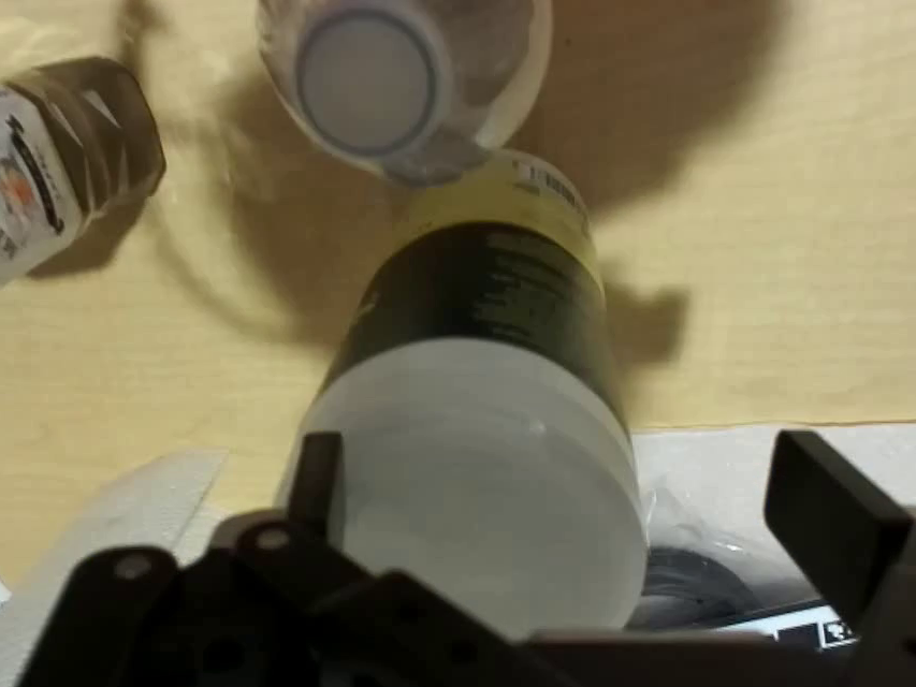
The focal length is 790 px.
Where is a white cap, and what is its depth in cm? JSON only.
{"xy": [373, 67], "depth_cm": 13.3}
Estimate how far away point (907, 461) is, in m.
0.39
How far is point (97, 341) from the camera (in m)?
0.41
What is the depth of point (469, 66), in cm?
15.6
